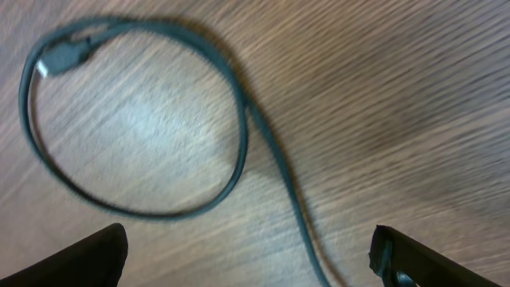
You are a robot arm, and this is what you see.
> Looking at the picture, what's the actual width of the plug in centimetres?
Just about 1.4 cm.
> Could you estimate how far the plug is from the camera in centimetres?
Approximately 13.9 cm.
